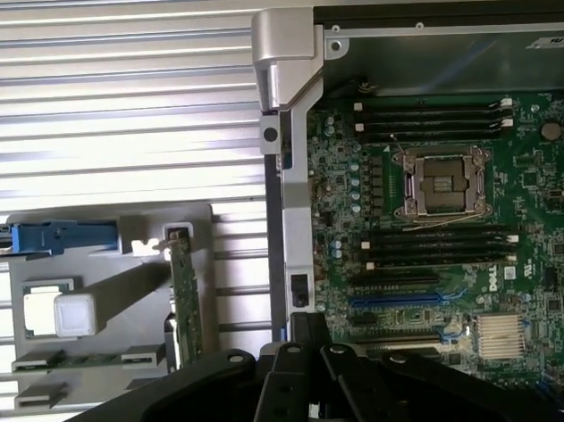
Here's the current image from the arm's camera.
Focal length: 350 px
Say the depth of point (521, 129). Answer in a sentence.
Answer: From the viewpoint of this photo, point (521, 129) is 357 mm away.
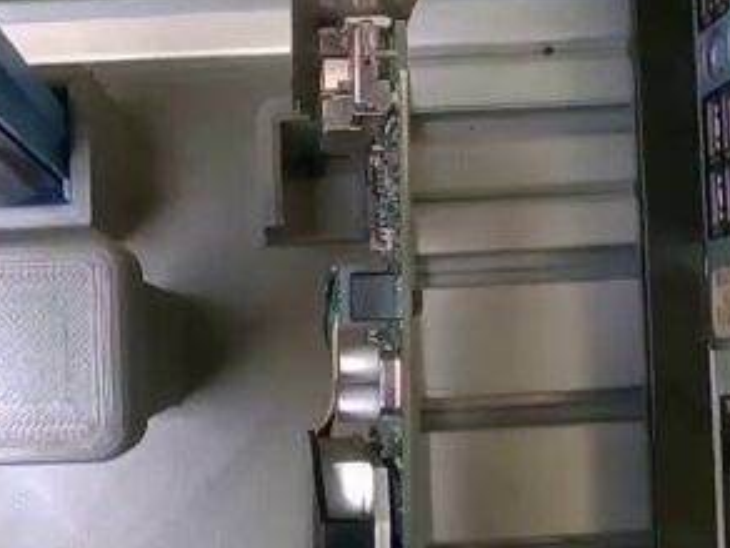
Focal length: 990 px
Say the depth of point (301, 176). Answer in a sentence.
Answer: From the viewpoint of this photo, point (301, 176) is 267 mm away.
